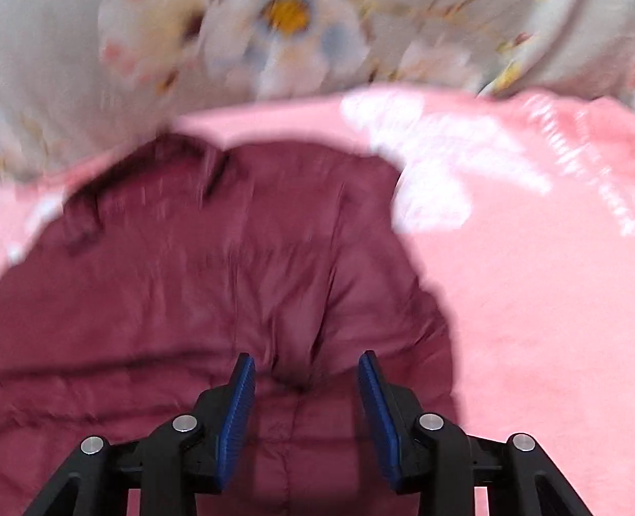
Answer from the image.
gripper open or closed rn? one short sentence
The gripper is open.

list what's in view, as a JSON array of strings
["jacket", "pink fabric with a printed pattern", "floral fabric", "gripper fingers"]

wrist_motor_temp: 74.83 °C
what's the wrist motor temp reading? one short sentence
The wrist motor temperature is 74.83 °C.

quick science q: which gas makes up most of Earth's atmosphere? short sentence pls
Nitrogen makes up most of Earth's atmosphere.

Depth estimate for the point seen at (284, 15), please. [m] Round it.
0.32

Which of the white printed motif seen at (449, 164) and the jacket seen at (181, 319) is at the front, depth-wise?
jacket

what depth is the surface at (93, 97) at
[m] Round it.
0.36

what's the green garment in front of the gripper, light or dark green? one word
Maroon

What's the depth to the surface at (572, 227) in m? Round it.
0.21

